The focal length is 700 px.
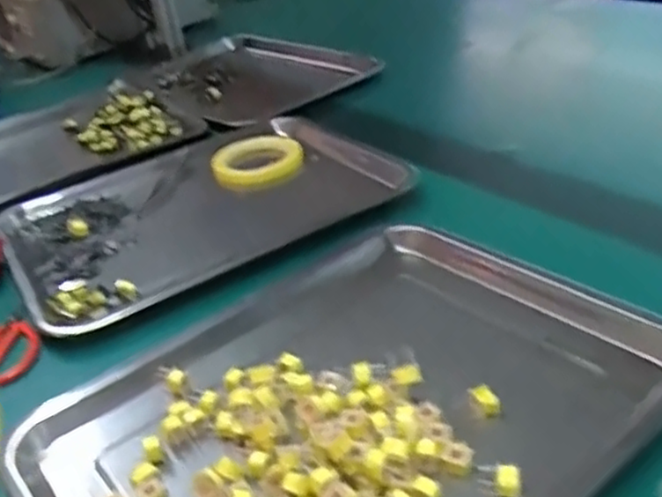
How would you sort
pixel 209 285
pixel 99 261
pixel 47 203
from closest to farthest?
pixel 209 285
pixel 99 261
pixel 47 203

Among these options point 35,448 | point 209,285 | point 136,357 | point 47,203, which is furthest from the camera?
point 47,203

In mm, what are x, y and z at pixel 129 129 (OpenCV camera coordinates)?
(-267, -158, 914)

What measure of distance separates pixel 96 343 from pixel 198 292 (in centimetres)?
9.4

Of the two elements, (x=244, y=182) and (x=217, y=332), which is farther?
(x=244, y=182)

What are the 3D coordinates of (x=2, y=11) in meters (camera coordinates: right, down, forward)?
(-0.604, -0.434, 1.250)

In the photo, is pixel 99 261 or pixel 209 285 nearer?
pixel 209 285

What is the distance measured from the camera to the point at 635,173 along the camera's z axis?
1.218 metres

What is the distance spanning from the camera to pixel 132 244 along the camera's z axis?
27.43 inches

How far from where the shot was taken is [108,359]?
52.9 centimetres

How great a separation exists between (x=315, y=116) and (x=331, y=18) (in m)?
0.735

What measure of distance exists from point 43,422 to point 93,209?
357 millimetres

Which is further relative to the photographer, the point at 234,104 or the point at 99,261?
the point at 234,104

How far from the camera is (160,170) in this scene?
82.4 centimetres

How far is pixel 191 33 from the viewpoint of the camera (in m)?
1.332

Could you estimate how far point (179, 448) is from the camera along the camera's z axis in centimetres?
45.6

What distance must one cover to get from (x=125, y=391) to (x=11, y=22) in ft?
3.332

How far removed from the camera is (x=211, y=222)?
2.458 feet

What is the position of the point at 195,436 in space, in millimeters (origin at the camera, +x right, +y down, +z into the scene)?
(-90, 125, 459)

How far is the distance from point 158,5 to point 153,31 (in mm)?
79

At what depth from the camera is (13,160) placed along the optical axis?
1.009 m

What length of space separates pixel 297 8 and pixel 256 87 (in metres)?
0.570

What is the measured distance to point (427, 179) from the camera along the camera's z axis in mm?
700
